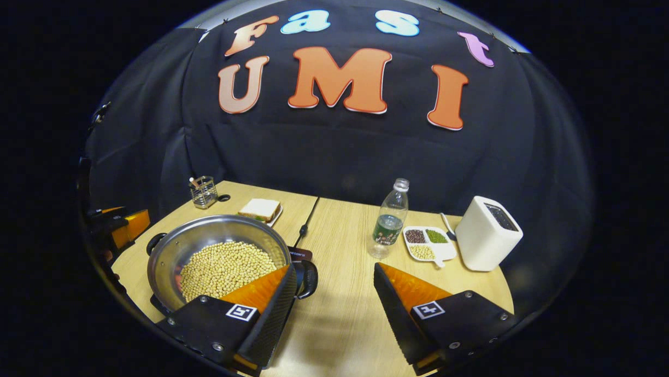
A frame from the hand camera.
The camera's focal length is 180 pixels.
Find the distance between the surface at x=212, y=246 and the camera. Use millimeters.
Looks like 264 millimeters.
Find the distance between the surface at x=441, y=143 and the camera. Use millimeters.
Looks like 558 millimeters.
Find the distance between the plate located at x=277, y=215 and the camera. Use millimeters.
Looks like 505 millimeters.
